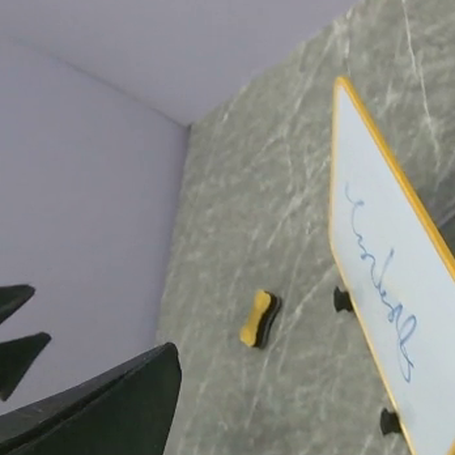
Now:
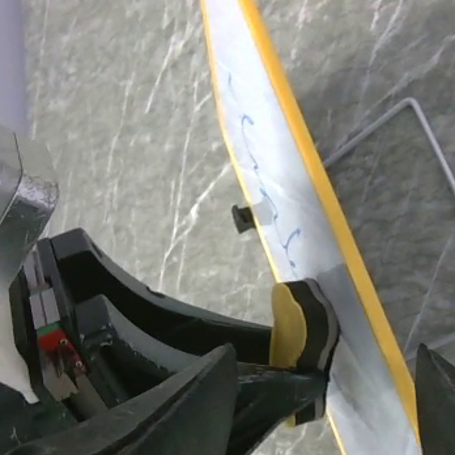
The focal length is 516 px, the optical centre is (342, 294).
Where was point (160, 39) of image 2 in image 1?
[283, 200]
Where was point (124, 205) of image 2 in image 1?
[239, 317]
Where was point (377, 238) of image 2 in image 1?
hidden
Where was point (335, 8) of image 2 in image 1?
[411, 163]
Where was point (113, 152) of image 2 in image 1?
[235, 280]
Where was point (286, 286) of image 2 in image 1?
moved
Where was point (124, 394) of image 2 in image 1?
moved
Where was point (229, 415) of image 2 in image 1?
on the gripper
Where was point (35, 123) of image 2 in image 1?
[173, 272]
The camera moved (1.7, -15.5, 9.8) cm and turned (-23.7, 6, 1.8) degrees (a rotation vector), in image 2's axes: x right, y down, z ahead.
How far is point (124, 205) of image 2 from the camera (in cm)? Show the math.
Same point in image 1: (239, 317)
Lens distortion: small
Corrected for the turn = (239, 317) rotated by (23.7, -6, -1.8) degrees = (168, 96)
Shift in y = 96 − 205 = -109 px
Pixels from centre = 96 − 294 = -198 px
Depth = (focal length × move down − pixels from centre × move ahead) / shift = (516 × (-15.5) − (-198) × 9.8) / (-109) = (-7998 − (-1940.4)) / (-109) = -6057.6 / (-109) = 55.6 cm
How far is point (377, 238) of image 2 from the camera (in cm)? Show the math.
Same point in image 1: hidden, so can't triangulate
Depth ≈ 35.4 cm
